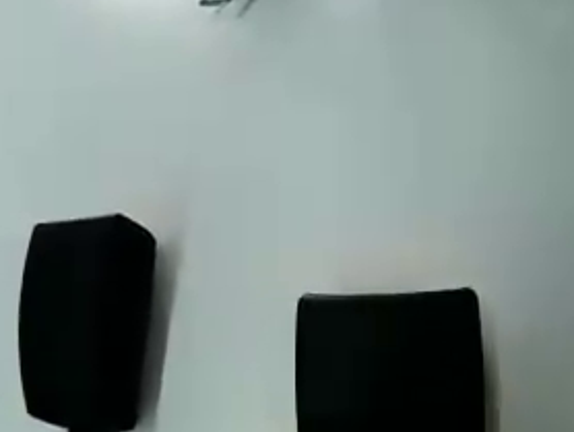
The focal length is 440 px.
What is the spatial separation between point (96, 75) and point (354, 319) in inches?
8.70

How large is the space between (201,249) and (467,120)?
116 millimetres

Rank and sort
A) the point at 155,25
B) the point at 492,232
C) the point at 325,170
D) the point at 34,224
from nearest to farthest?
the point at 492,232
the point at 325,170
the point at 34,224
the point at 155,25

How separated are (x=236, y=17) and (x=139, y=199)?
0.377 feet

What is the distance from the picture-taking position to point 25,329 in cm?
14.0

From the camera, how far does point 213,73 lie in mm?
209

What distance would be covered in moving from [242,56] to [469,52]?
0.109m

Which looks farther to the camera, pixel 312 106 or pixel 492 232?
pixel 312 106

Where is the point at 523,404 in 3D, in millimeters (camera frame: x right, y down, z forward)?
(71, 59, 112)

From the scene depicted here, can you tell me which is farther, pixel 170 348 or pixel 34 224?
pixel 34 224

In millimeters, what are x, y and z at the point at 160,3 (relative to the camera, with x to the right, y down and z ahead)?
(-91, -139, 259)

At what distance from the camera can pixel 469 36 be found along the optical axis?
181mm

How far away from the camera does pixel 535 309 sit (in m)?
0.123

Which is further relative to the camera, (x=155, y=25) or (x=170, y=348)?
(x=155, y=25)

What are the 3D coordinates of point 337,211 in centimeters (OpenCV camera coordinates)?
(1.8, -0.1, 15.8)

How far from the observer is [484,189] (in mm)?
147

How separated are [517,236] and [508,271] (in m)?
0.014

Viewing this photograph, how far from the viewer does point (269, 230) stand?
0.162 metres

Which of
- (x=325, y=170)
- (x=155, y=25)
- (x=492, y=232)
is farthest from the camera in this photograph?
(x=155, y=25)

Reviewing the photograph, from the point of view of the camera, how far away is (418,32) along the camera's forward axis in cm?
18.9

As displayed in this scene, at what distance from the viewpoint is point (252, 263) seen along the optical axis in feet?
0.517

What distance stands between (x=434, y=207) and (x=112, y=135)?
0.525 feet

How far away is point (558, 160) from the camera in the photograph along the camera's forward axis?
0.470 feet
